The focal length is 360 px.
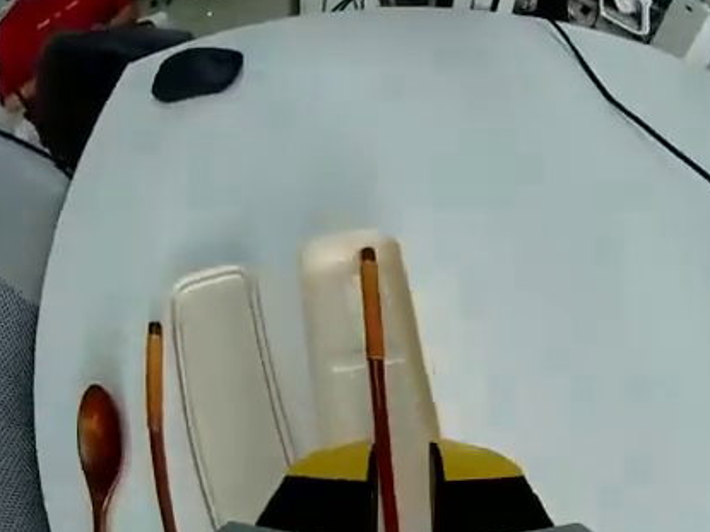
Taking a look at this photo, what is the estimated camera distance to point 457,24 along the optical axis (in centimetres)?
36.5

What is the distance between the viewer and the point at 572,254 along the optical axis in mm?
207

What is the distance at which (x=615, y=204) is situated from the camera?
22.8cm

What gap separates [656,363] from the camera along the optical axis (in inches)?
6.61

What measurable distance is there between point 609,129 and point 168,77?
0.436 meters

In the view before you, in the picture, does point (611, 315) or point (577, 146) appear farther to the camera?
point (577, 146)

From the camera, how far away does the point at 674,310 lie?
0.184m

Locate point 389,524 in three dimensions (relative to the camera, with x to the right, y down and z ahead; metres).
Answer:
(0.013, 0.119, 0.135)

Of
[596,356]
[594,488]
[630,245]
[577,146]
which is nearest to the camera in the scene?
[594,488]

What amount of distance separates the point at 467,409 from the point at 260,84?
31.3 centimetres

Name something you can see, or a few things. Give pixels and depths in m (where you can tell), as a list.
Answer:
- round white table [550, 310]: 0.190 m
- wooden spoon [96, 455]
- black cable [686, 156]
- long red-brown chopstick [375, 396]: 0.169 m
- flat lid [228, 382]: 0.176 m

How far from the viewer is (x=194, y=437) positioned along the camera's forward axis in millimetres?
162

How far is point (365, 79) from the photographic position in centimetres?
29.7

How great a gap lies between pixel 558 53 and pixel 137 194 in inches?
18.92

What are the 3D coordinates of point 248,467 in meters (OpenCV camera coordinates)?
(-0.056, 0.099, 0.155)

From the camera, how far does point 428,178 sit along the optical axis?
23.7cm

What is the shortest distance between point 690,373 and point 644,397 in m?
0.055

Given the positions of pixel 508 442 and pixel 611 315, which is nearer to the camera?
pixel 508 442
